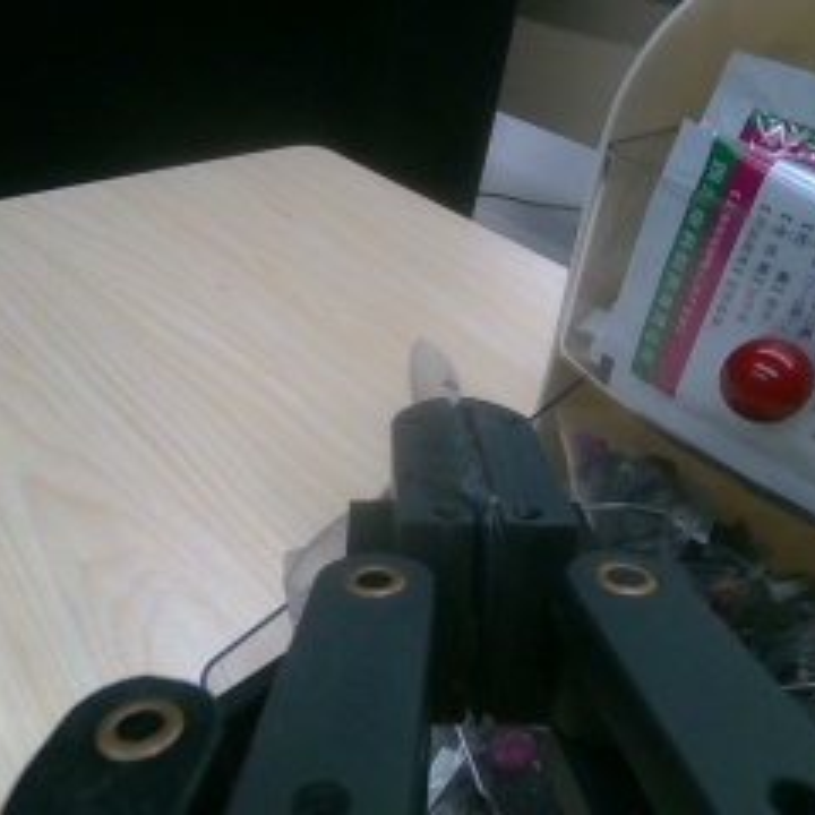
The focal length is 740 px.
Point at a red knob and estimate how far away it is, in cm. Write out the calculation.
Location: (765, 375)
Edges: (767, 337), (767, 422)
Size in the image = 422 - 337 = 85 px
Physical size: about 1.7 cm
Depth = focal length * physical size / size in the image = 740 * 1.7 / 85 = 14.8 cm
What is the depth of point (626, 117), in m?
0.176
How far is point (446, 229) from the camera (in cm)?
51.6
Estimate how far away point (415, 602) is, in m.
0.068
